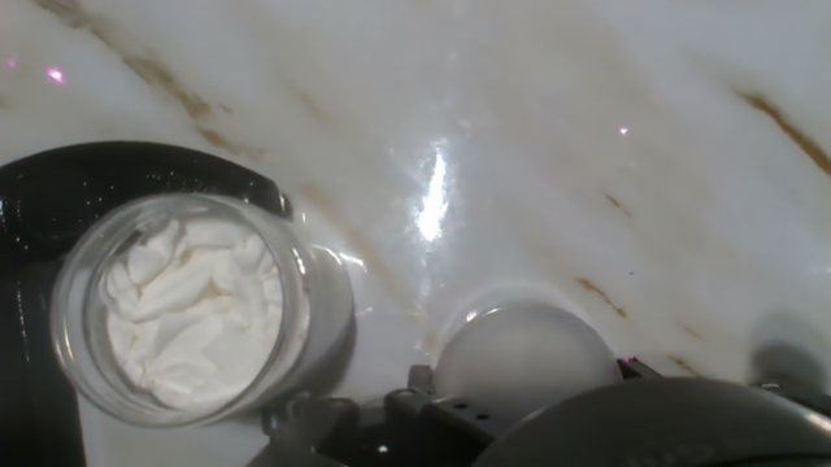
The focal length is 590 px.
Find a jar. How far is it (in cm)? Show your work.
Location: (316, 323)
Edge pixels: (51, 310), (352, 310)
Span in pixels = 352 - 51 = 301 px
Real span: about 9.7 cm
Distance = focal length * real span / span in pixels = 590 * 9.7 / 301 = 19.0 cm
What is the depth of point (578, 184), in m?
0.227
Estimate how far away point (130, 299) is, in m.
0.171
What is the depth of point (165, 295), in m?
0.172
